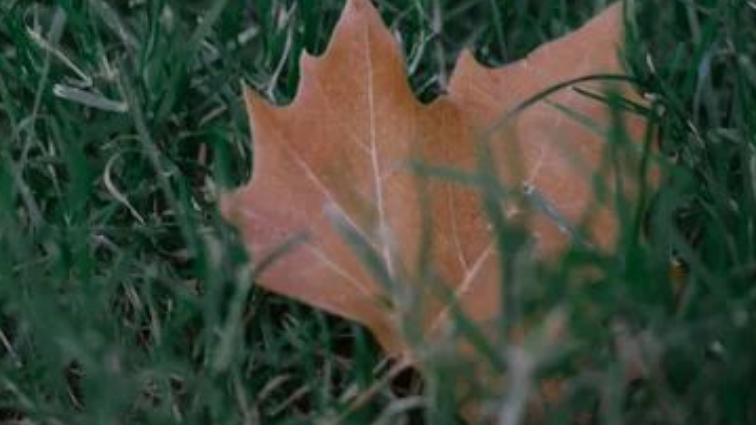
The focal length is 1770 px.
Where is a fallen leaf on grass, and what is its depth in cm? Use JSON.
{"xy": [411, 215], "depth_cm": 45.8}
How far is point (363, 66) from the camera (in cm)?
46.8
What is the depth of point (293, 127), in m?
0.459
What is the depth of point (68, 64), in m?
0.487
